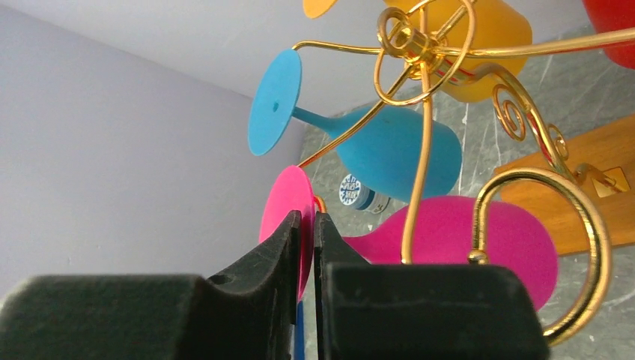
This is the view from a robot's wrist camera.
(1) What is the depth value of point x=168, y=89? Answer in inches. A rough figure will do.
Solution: 30 in.
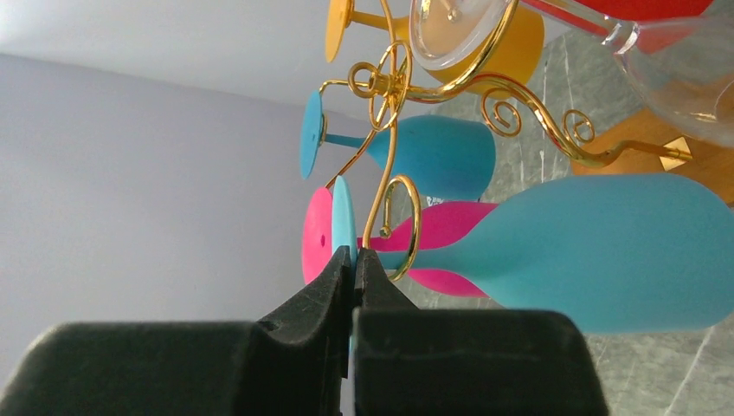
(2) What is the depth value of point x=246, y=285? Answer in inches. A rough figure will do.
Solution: 34 in.
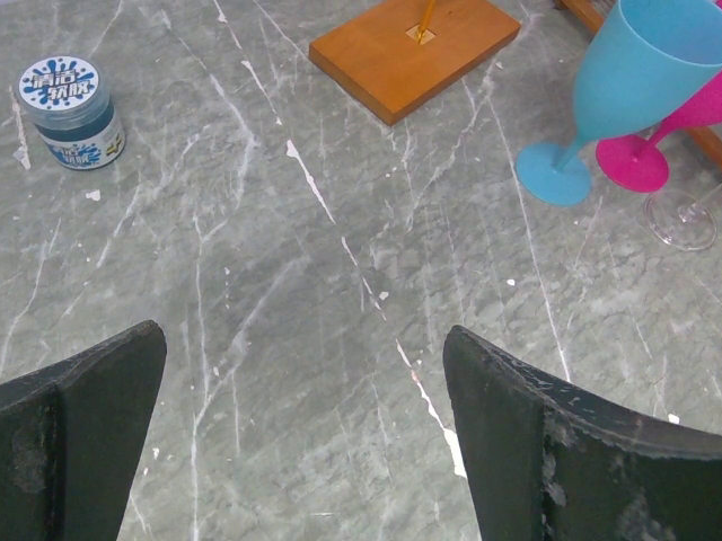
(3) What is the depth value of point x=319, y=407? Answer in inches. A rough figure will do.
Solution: 14 in.
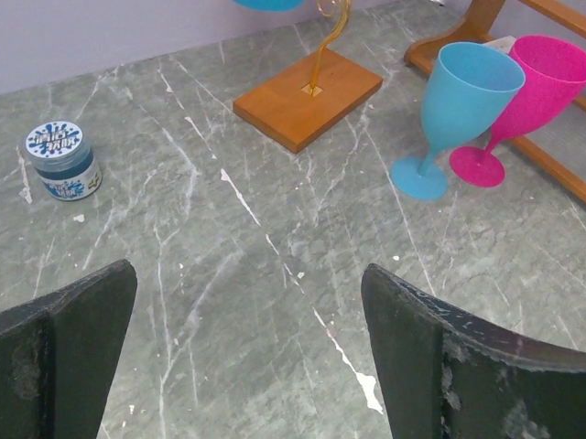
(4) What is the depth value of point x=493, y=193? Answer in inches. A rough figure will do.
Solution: 21 in.
